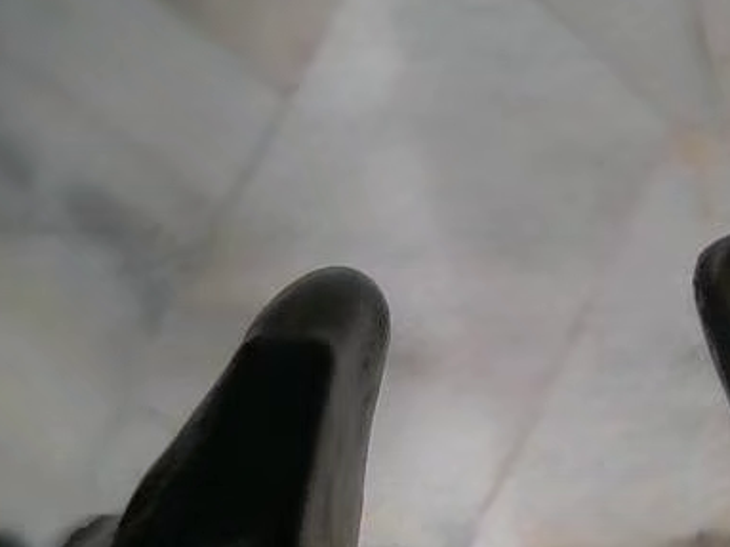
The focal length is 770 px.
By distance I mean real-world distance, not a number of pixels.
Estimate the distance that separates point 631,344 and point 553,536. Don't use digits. Eighteen centimetres.
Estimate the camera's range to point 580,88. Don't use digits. Sixty-seven centimetres.
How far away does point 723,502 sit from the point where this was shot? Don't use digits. Sixty-four centimetres.
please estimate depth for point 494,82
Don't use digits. Sixty-seven centimetres.
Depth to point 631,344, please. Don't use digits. Sixty-five centimetres.
